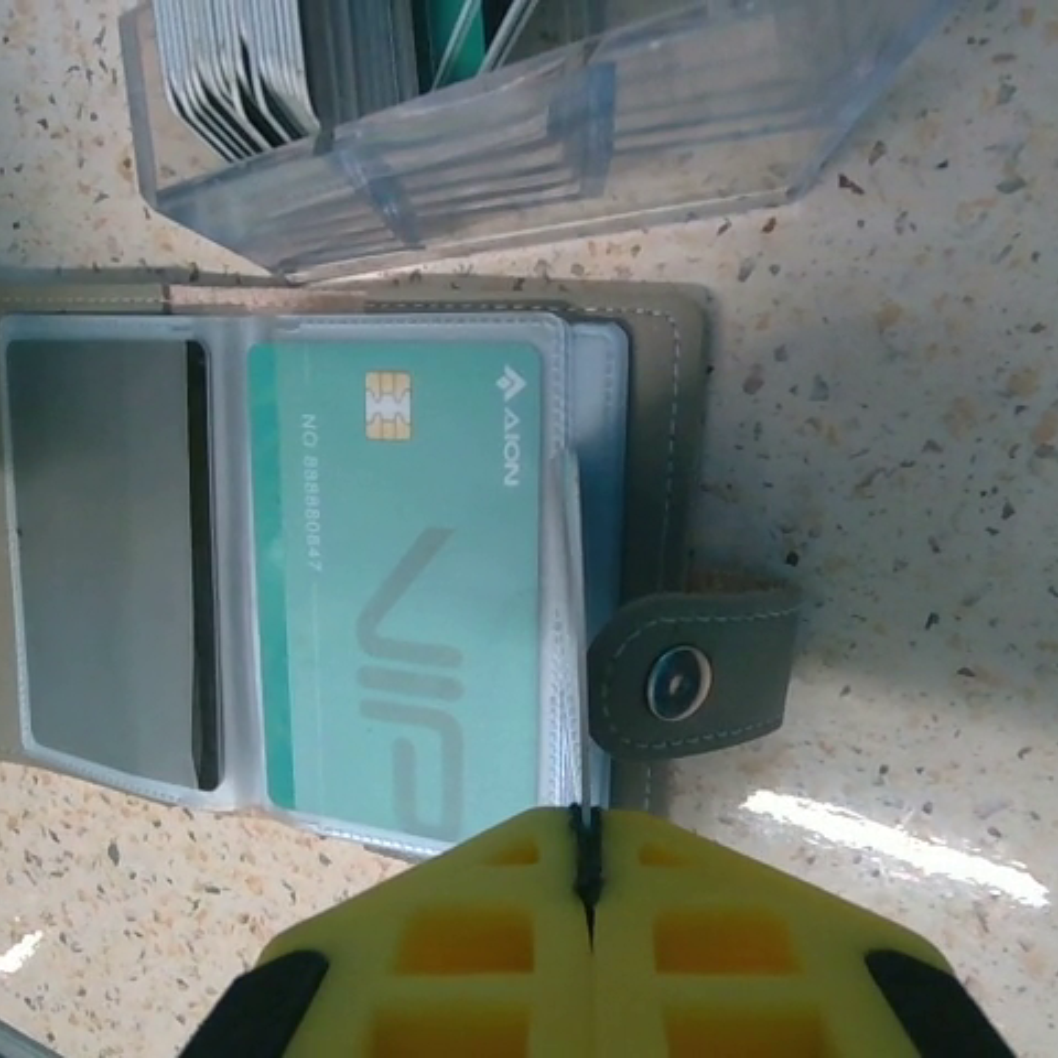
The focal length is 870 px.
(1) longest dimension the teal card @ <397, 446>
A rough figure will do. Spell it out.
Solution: eighty-seven millimetres
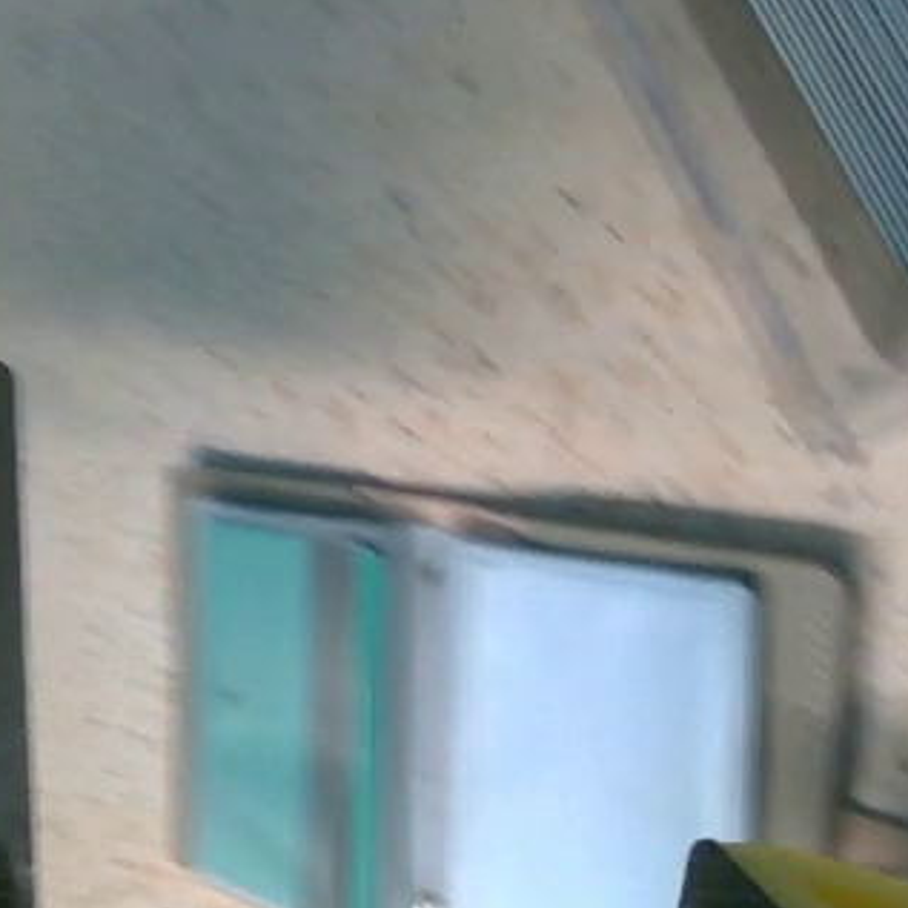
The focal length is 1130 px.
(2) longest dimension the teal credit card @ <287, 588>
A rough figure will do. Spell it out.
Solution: eighty-nine millimetres
